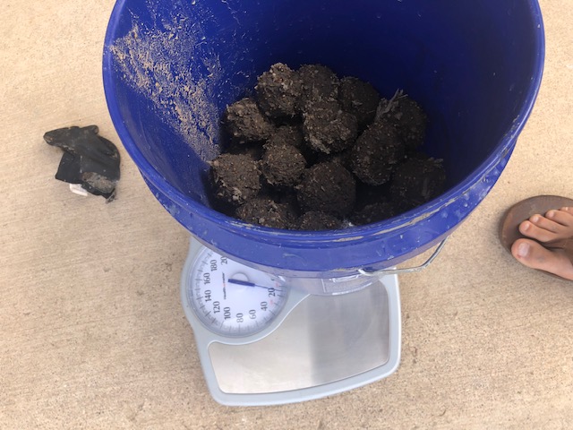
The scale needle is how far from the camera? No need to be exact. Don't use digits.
eight hundred eighty-two millimetres
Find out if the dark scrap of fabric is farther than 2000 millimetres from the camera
no
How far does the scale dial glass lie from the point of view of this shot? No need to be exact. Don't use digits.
eight hundred eighty-six millimetres
